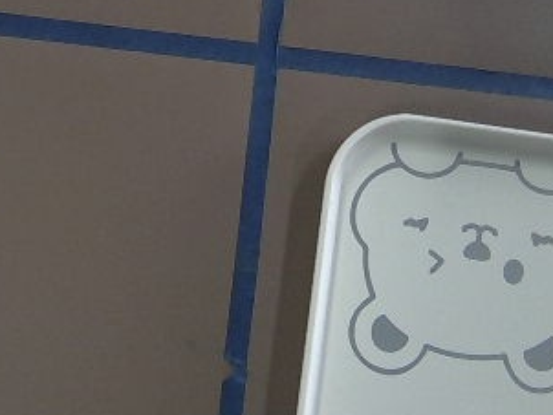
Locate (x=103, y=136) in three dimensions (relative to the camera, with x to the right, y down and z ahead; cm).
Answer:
(-7.4, -3.1, 35.8)

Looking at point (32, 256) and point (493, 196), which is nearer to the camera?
point (32, 256)

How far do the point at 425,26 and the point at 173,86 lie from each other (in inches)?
4.50

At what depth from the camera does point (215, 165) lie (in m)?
0.365

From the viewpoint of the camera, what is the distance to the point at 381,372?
373 millimetres

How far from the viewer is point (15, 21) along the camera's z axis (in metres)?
0.353

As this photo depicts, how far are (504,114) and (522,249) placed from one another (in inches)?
2.35

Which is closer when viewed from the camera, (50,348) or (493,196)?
(50,348)

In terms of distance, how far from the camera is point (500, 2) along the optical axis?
38.7cm

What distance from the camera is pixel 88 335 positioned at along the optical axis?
356mm

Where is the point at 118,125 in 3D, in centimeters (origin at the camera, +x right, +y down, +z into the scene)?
(-6.8, -3.5, 35.9)

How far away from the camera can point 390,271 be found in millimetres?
374

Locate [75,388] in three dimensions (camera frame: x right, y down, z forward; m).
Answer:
(-0.084, 0.077, 0.355)

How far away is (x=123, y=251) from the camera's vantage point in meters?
0.359

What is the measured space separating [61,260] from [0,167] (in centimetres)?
4.7

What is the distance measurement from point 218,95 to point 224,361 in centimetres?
11.4

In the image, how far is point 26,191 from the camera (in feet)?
1.157

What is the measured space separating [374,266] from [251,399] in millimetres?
78

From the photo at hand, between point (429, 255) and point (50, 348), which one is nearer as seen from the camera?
point (50, 348)

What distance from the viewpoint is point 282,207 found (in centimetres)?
36.9

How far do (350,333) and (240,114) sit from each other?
0.105 meters
